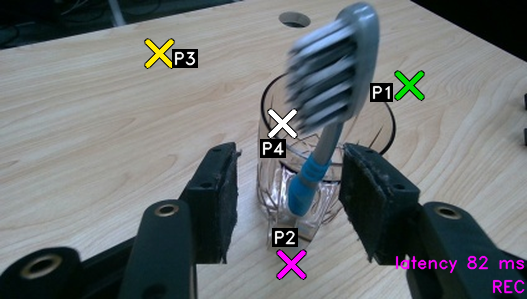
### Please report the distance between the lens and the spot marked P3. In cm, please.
about 33.4 centimetres

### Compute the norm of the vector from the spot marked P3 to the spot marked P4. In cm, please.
about 22.4 centimetres

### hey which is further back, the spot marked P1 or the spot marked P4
the spot marked P1

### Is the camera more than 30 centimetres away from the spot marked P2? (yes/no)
no

